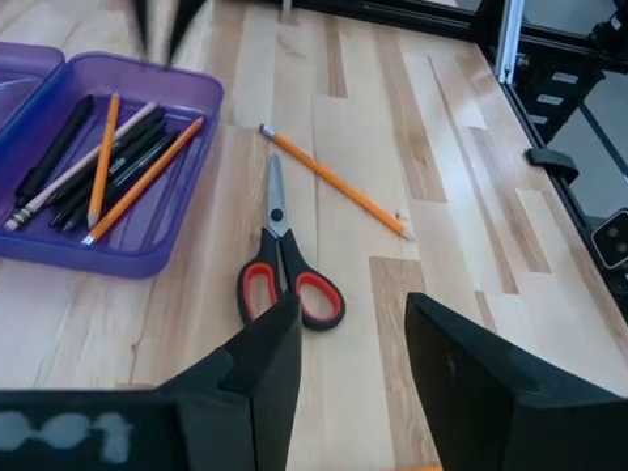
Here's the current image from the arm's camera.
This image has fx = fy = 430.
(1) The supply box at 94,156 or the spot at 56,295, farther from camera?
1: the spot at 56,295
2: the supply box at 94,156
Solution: 2
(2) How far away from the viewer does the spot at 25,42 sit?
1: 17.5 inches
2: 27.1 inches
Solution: 1
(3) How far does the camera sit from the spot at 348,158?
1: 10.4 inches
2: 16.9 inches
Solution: 2
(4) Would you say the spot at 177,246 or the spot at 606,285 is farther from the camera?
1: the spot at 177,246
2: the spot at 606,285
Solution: 2
